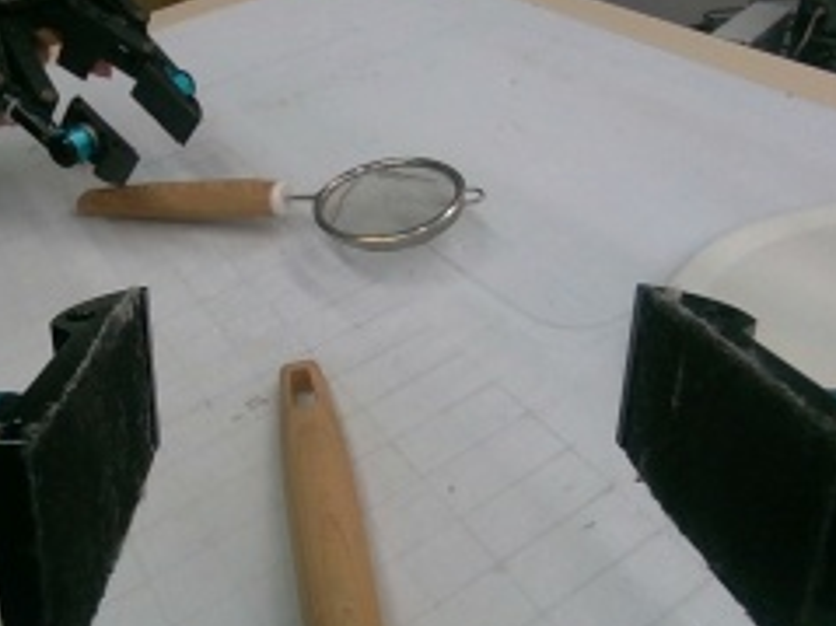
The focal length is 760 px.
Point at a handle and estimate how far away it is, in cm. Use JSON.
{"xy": [341, 617], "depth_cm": 20.4}
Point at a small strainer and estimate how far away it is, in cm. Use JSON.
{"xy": [397, 197], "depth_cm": 37.0}
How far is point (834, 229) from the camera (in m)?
0.303
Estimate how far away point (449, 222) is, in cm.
34.6
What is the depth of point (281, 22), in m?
0.595
